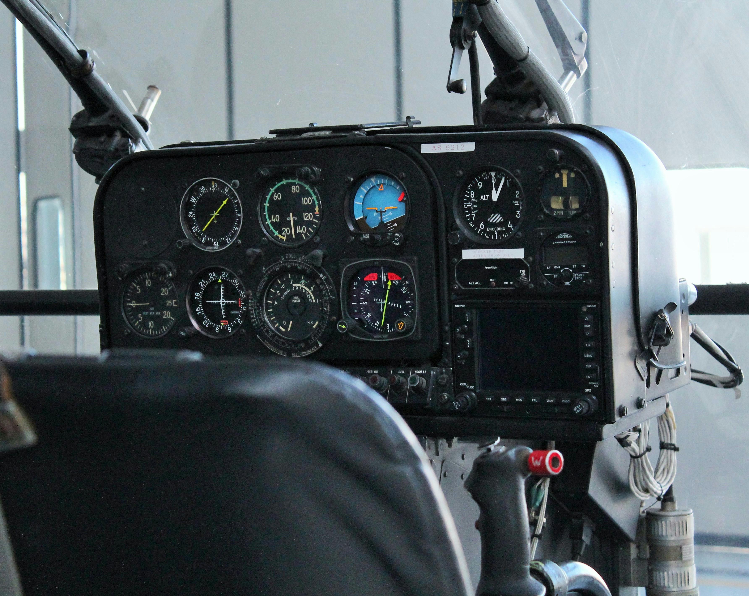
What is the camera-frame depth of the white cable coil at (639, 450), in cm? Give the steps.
Edge pixels: (668, 395), (641, 500)
Real size parallel to the image plane ≈ 27.0 cm
Size in pixels = sqrt((668 - 641)^2 + (500 - 395)^2) = 108 px
Focal length ≈ 860 px
Distance from the camera = focal length * real size / size in pixels = 860 * 27.0 / 108 = 215.0 cm
